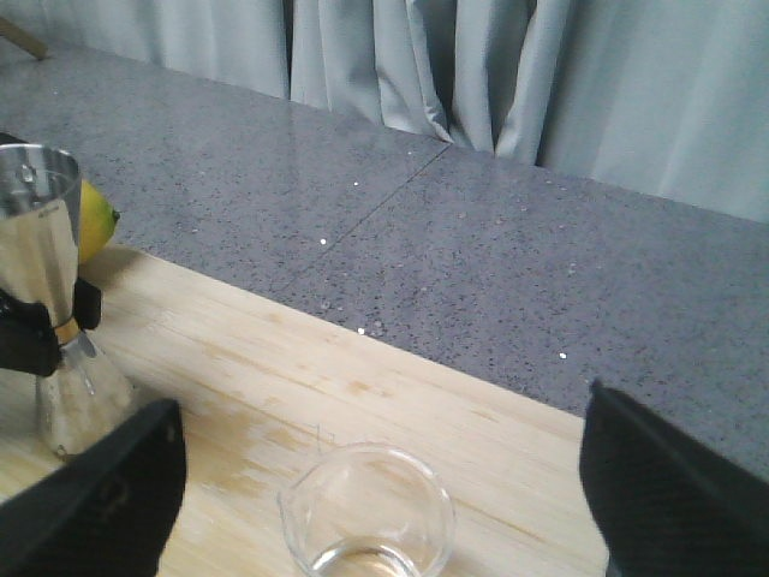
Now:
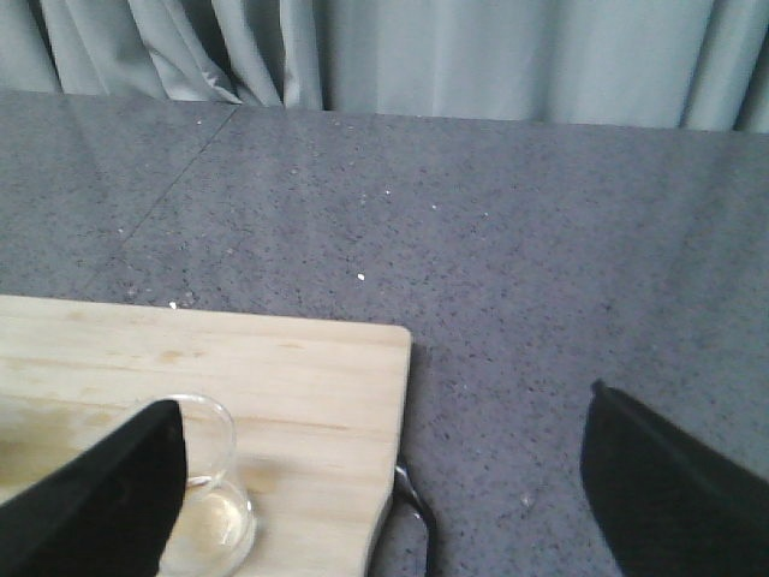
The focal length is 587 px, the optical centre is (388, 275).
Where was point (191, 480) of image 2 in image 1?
[364, 541]
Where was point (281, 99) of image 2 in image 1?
[494, 146]
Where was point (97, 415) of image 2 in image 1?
[278, 431]
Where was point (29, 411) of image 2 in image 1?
[214, 406]
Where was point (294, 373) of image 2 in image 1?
[487, 449]
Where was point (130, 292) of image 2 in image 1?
[322, 306]
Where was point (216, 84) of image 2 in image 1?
[434, 120]
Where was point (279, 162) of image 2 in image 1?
[484, 209]
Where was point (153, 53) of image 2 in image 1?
[382, 79]
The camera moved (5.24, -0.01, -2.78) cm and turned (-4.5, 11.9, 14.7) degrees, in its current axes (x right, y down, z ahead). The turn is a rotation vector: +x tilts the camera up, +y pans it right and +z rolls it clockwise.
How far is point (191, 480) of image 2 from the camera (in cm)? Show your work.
Match in image 1: (364, 541)
Lens distortion: small
With the camera's turn undone = (364, 541) rotated by (4.5, -11.9, -14.7) degrees = (306, 505)
Parallax in x = 306 - 191 = 115 px
Pixels from centre = 306 - 388 = -82 px
Depth = (focal length × move right - pixels from centre × move ahead) / parallax = (587 × 5.24 - (-82) × (-2.78)) / 115 = (3075.88 - 227.96) / 115 = 2847.92 / 115 = 24.8 cm
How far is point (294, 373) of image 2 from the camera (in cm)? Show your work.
Match in image 1: (487, 449)
Lens distortion: small
With the camera's turn undone = (487, 449) rotated by (4.5, -11.9, -14.7) degrees = (398, 383)
Parallax in x = 398 - 294 = 104 px
Pixels from centre = 398 - 388 = 10 px
Depth = (focal length × move right - pixels from centre × move ahead) / parallax = (587 × 5.24 - 10 × (-2.78)) / 104 = (3075.88 - (-27.8)) / 104 = 3103.68 / 104 = 29.8 cm
